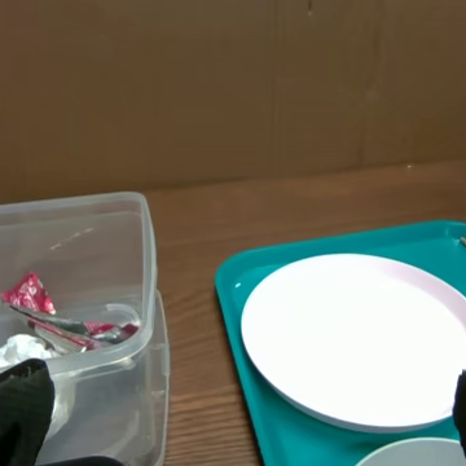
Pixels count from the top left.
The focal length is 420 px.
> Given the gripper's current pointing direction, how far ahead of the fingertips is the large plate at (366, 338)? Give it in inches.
~7.6in.
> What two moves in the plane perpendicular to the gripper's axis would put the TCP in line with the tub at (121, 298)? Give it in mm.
Left 120mm; down 144mm.
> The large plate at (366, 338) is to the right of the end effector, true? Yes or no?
Yes.
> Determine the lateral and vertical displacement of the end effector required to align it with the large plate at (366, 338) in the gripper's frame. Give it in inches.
Right 3.5in; down 5.9in.
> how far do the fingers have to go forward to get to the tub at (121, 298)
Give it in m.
~0.240m.
